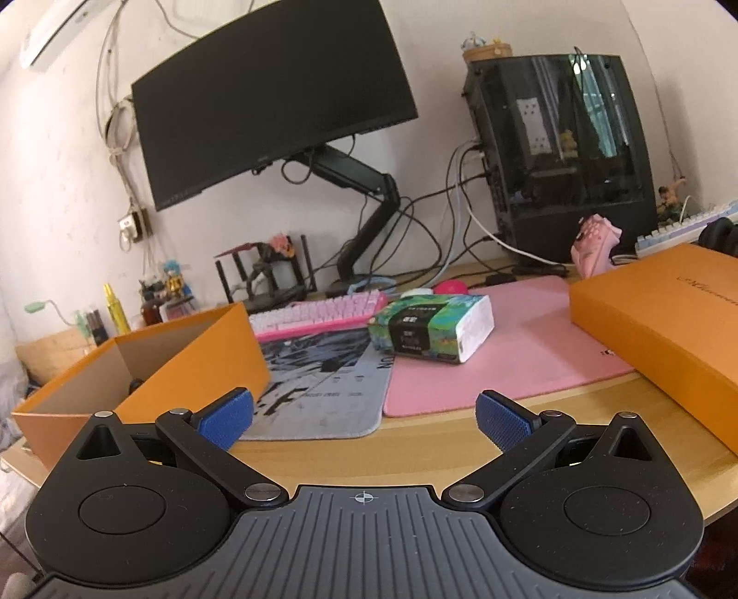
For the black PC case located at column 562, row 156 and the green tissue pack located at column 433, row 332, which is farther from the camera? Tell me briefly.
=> Looks like the black PC case.
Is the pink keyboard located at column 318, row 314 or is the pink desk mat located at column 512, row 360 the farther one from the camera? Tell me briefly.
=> The pink keyboard is more distant.
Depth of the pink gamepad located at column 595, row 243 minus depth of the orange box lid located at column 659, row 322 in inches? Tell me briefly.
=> Around 7.9 inches, I think.
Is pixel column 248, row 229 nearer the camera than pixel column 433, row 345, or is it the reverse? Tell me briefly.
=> I'd say pixel column 433, row 345.
